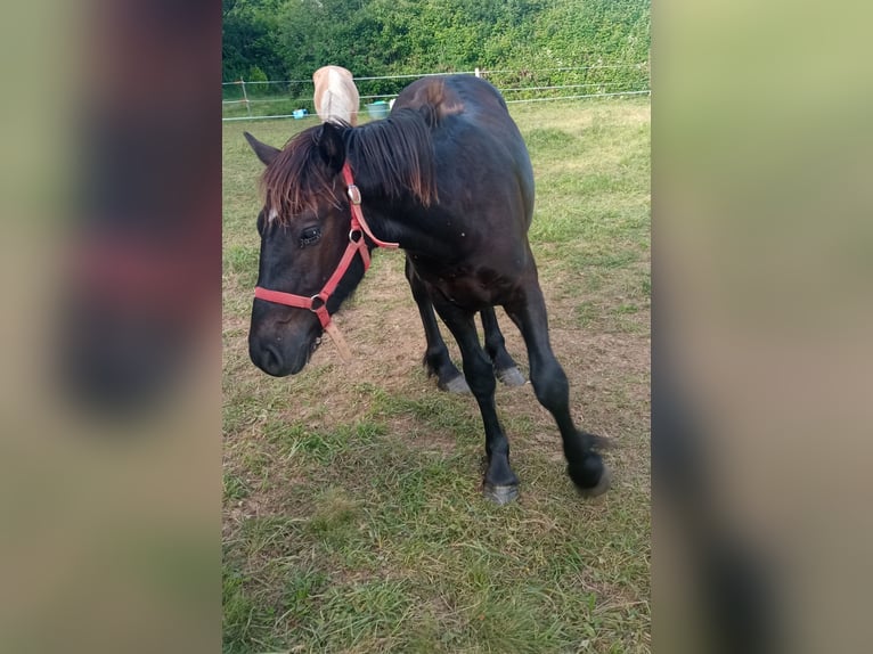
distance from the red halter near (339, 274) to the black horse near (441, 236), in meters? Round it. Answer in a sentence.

In the real scene, the red halter near (339, 274) and the black horse near (441, 236) are separated by 0.3 metres, point to point.

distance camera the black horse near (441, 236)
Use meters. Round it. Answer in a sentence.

The z-distance from the camera to the black horse near (441, 236) is 1.7 metres.

